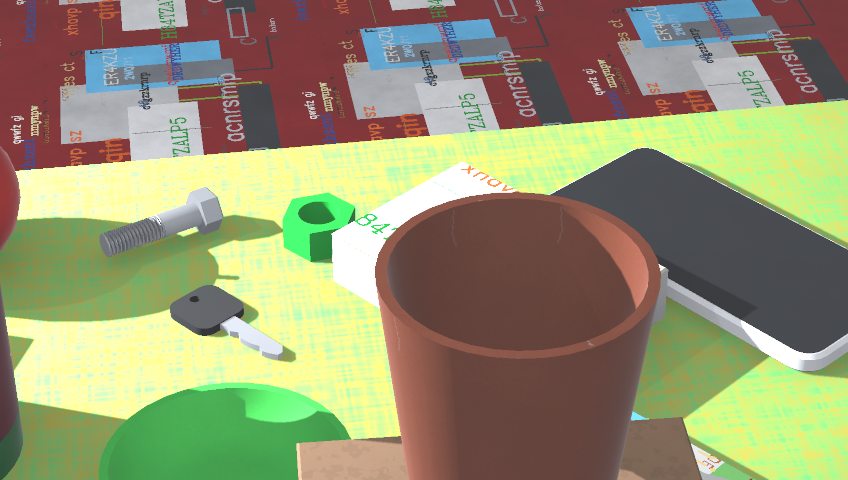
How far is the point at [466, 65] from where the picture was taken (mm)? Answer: 2740 mm
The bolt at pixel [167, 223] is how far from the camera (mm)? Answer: 790 mm
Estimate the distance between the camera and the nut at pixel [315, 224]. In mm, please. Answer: 784 mm
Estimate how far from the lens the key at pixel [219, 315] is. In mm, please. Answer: 753 mm
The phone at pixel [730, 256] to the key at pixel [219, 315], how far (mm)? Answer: 196 mm
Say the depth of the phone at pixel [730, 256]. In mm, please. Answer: 774 mm
